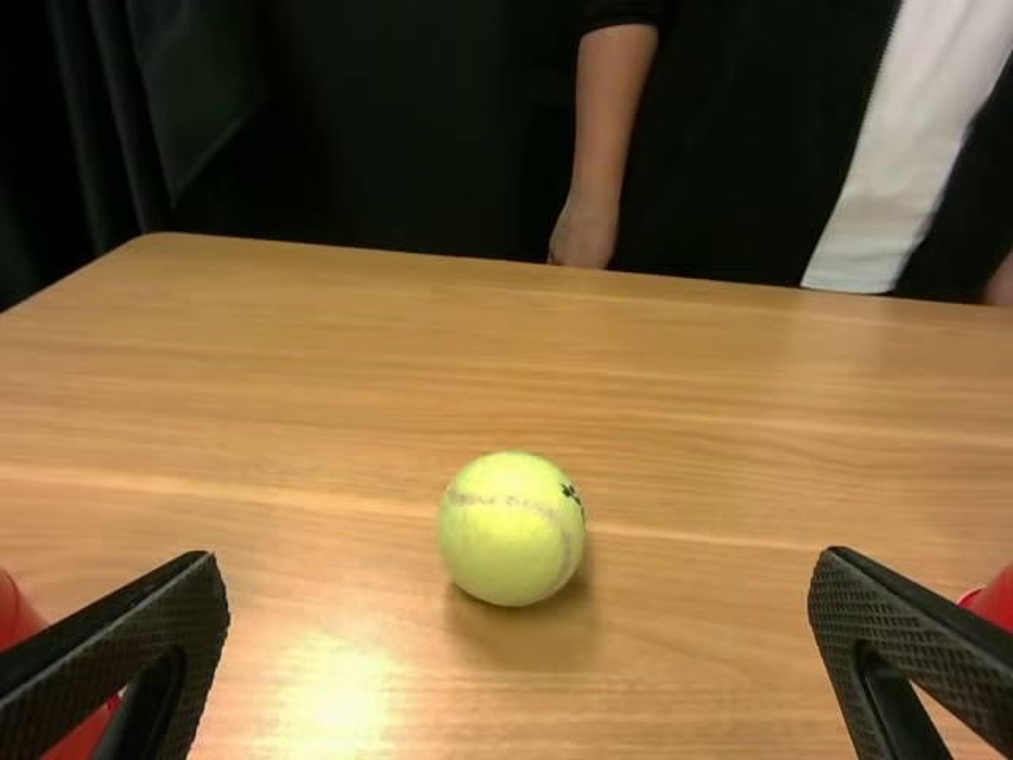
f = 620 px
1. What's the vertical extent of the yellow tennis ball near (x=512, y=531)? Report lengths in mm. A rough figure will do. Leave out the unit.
61
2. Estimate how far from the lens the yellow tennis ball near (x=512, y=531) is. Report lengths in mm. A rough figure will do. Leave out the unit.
239
